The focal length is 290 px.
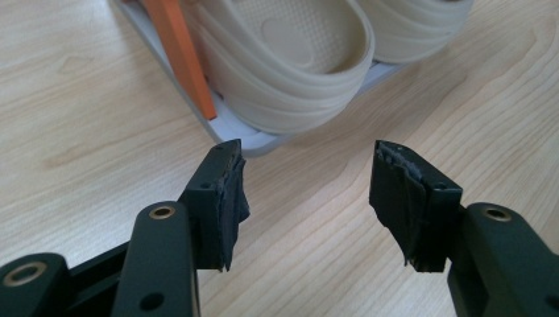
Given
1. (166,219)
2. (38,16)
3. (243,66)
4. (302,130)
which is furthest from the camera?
(38,16)

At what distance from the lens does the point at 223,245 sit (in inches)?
3.09

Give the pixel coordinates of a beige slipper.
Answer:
[295, 60]

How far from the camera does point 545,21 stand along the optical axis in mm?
318

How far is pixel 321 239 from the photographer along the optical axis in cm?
16.8

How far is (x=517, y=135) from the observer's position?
0.238 m

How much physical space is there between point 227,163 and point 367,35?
0.115 metres

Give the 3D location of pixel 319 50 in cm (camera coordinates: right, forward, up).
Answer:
(2.4, 17.0, 6.4)

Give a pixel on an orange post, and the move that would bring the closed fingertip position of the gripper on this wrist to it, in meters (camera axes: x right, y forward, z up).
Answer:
(177,53), offset (-0.064, 0.040, 0.058)

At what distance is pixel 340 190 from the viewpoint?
184 mm

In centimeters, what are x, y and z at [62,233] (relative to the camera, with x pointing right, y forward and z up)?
(-10.9, 14.2, -3.7)

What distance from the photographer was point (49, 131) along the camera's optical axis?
16.1cm

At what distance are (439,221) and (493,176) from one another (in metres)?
0.185

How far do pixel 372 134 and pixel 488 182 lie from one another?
95mm

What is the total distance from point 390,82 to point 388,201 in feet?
0.548

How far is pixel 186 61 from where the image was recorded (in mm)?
148

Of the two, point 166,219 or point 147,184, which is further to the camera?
point 147,184

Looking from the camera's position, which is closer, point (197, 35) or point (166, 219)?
point (166, 219)

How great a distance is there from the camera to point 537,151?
0.235 m
